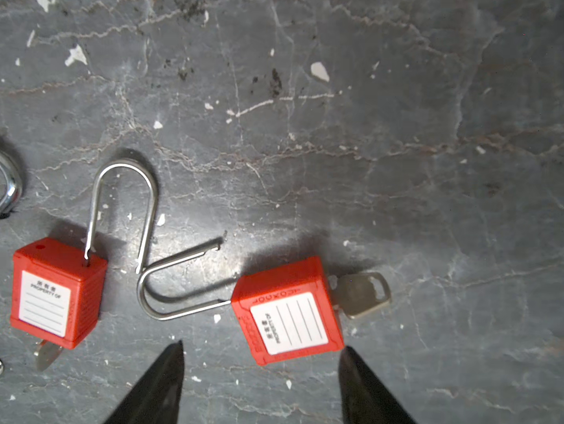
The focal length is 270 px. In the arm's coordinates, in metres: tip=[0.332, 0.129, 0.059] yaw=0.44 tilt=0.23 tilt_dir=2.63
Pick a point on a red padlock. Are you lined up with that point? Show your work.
Red padlock: pixel (288, 311)
Where the gripper would land: (266, 303)
Gap right in the picture ≈ 0.011 m
Gap up in the picture ≈ -0.003 m
Picture right, in the arm's axes = (cos(yaw), sin(yaw)) = (cos(0.44), sin(0.44)) = (0.905, 0.426)
Picture up, in the arm's axes = (-sin(yaw), cos(yaw)) = (-0.426, 0.905)
Move = gap right · picture right + gap up · picture up = 0.011 · (0.905, 0.426) + (-0.003) · (-0.426, 0.905) = (0.011, 0.002) m
Goal = tip + move = (0.332, 0.129) + (0.011, 0.002) = (0.343, 0.131) m
Distance to move = √(0.011² + 0.002²) = 0.011 m
Lined up (within 0.02 m)? 0.011 < 0.02, so yes
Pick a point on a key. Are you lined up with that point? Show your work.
Key: pixel (363, 295)
Where the gripper would land: (266, 303)
Gap right in the picture ≈ 0.049 m
Gap up in the picture ≈ -0.006 m (as if seen from straight overhead; perspective puts the point's pixel above the landing spot)
Picture right, in the arm's axes = (cos(yaw), sin(yaw)) = (cos(0.44), sin(0.44)) = (0.905, 0.426)
Picture up, in the arm's axes = (-sin(yaw), cos(yaw)) = (-0.426, 0.905)
Move = gap right · picture right + gap up · picture up = 0.049 · (0.905, 0.426) + (-0.006) · (-0.426, 0.905) = (0.047, 0.015) m
Goal = tip + move = (0.332, 0.129) + (0.047, 0.015) = (0.379, 0.144) m
Distance to move = √(0.047² + 0.015²) = 0.049 m
Lined up (within 0.02 m)? 0.049 ≥ 0.02, so no
